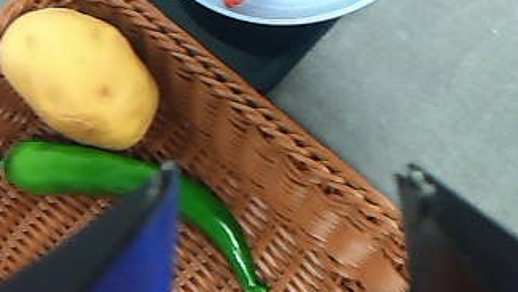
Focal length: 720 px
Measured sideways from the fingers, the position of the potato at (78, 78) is eleven centimetres to the left.
